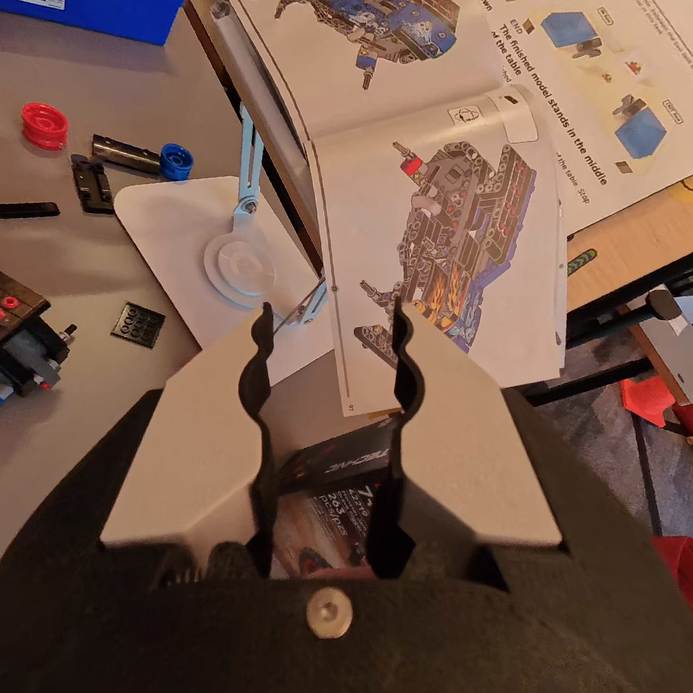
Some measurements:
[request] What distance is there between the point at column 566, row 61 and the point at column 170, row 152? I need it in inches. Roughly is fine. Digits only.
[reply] 13
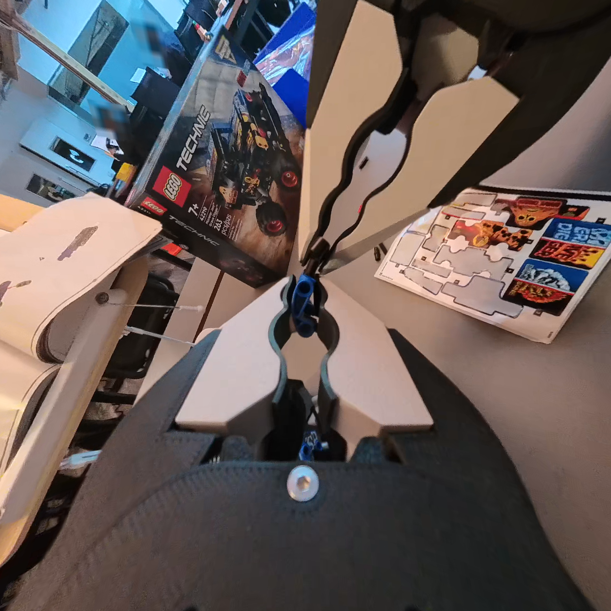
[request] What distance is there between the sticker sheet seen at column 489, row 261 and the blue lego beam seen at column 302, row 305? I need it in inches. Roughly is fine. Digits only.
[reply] 7
